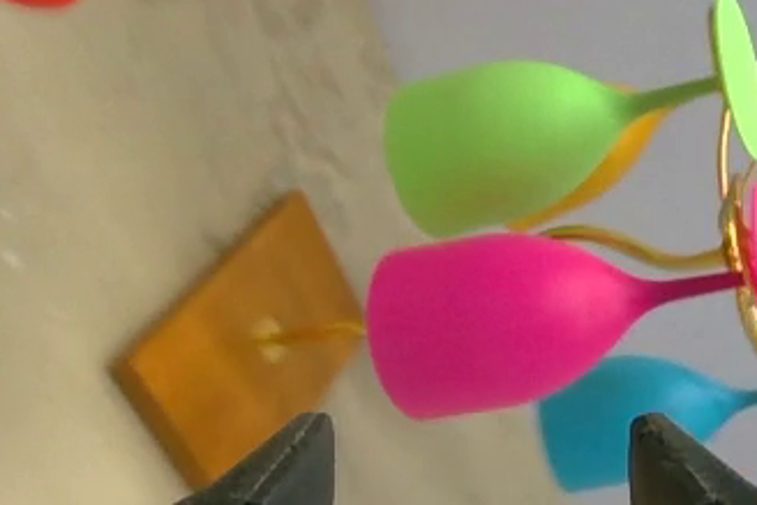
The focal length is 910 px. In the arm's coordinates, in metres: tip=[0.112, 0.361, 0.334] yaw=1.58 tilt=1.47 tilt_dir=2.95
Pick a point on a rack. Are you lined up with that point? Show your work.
Rack: pixel (744, 280)
Where the gripper would land if it went straight down: left of the picture
Gap right in the picture ≈ 0.188 m
Gap up in the picture ≈ 0.118 m
Picture right, in the arm's axes = (cos(yaw), sin(yaw)) = (cos(1.58), sin(1.58)) = (-0.009, 1.000)
Picture up, in the arm's axes = (-sin(yaw), cos(yaw)) = (-1.000, -0.009)
Move = gap right × picture right + gap up × picture up = 0.188 × (-0.009, 1.000) + 0.118 × (-1.000, -0.009) = (-0.120, 0.187) m
Goal = tip + move = (0.112, 0.361) + (-0.120, 0.187) = (-0.008, 0.548) m
Length of the move = √((-0.120)² + 0.187²) = 0.222 m
Lined up (within 0.02 m)? 0.222 ≥ 0.02, so no
